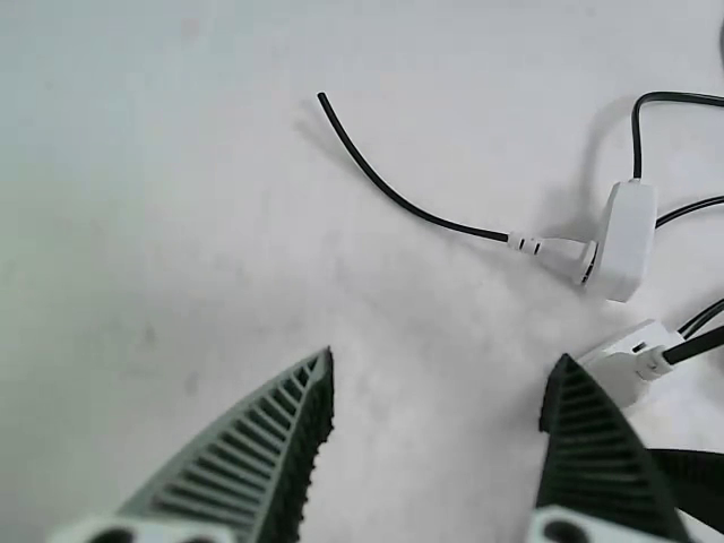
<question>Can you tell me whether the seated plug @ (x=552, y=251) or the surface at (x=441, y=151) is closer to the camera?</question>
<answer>The seated plug @ (x=552, y=251).</answer>
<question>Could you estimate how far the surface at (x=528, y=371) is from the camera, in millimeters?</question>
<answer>Maybe 229 mm.</answer>
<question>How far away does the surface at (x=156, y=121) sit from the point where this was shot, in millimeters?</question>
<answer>Looks like 284 mm.</answer>
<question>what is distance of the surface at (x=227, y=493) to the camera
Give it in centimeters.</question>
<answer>Somewhere near 8.6 cm.</answer>
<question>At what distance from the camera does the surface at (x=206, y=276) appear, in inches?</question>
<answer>Approximately 9.7 in.</answer>
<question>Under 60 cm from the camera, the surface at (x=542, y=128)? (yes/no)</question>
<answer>yes</answer>
